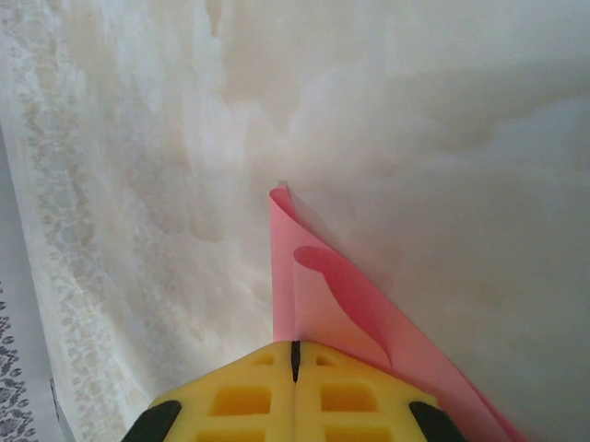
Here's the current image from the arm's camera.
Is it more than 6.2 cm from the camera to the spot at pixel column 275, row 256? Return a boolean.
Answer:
true
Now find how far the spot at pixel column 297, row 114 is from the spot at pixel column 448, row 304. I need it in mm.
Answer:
51
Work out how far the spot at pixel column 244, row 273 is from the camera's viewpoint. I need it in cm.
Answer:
11.0
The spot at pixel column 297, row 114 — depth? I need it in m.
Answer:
0.082
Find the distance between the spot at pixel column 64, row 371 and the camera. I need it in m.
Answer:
0.451
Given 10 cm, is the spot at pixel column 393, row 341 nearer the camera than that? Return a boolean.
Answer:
true
